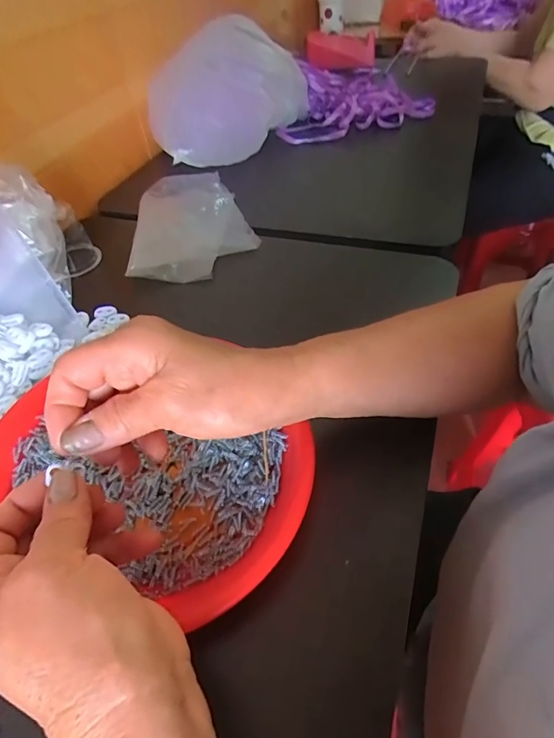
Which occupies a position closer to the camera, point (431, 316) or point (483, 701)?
point (483, 701)

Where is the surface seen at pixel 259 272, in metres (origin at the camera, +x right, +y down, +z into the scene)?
(-0.022, -0.120, 0.553)

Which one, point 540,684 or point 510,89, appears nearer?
point 540,684

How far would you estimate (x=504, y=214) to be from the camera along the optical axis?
1078 millimetres

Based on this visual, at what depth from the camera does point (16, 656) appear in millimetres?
155

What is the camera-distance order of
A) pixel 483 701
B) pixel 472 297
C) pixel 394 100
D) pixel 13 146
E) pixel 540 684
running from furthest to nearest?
pixel 394 100
pixel 13 146
pixel 472 297
pixel 483 701
pixel 540 684

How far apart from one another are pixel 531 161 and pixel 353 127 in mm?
538

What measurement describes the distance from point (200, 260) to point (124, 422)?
0.32 meters

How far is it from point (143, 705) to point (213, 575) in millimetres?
111

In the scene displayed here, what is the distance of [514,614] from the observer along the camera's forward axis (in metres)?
0.22

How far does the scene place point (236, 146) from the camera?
0.67 m

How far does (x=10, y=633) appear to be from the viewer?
0.518ft

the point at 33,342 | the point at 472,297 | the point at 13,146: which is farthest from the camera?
the point at 13,146

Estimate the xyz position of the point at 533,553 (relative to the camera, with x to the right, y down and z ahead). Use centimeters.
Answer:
(13.1, 9.5, 22.5)

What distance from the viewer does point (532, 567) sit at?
8.73 inches

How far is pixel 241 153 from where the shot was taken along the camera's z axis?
68.5 cm

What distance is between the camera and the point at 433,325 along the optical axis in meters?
0.31

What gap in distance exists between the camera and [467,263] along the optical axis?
1232 millimetres

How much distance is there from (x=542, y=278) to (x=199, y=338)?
0.24 m

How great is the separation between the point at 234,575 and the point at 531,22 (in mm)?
1594

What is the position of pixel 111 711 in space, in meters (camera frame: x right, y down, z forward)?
(-0.056, 0.116, 0.148)

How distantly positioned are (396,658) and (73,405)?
1.015ft

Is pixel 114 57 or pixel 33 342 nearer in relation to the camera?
pixel 33 342
